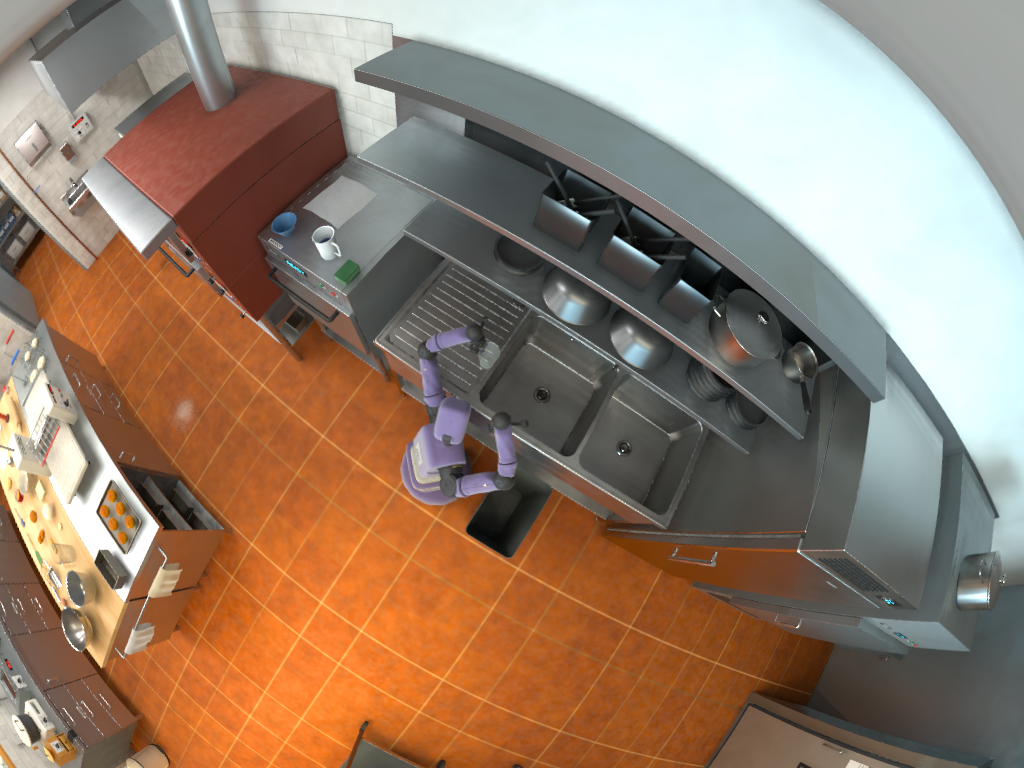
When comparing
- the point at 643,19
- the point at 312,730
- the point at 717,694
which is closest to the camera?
the point at 643,19

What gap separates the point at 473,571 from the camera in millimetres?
2264

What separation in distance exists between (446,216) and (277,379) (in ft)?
5.92

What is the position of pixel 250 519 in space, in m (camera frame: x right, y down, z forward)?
(-1.751, 0.907, 2.116)

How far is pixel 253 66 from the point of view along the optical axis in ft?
4.29

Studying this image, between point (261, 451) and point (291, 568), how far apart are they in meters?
0.81

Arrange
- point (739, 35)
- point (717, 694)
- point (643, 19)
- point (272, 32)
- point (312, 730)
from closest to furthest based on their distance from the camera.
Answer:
point (739, 35) → point (643, 19) → point (272, 32) → point (312, 730) → point (717, 694)

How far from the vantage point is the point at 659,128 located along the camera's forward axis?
2.886 ft

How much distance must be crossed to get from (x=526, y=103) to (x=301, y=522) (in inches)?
99.63

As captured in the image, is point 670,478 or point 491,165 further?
point 670,478

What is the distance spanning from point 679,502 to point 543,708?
1755 millimetres

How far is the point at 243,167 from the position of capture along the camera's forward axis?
1154mm

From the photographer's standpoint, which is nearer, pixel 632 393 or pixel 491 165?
pixel 491 165

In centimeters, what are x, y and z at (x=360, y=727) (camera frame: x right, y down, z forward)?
(-101.3, 229.7, 177.3)

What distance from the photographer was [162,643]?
1.63 metres

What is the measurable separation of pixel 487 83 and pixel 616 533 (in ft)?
7.54

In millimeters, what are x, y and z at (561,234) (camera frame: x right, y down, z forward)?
(149, -450, 1118)

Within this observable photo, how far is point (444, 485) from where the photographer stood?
1477 millimetres

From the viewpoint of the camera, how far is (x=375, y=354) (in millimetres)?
2030

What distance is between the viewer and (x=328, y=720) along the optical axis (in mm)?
1747

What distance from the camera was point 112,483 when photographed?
124.8cm

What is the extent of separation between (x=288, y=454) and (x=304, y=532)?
52.8cm

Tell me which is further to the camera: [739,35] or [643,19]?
[643,19]
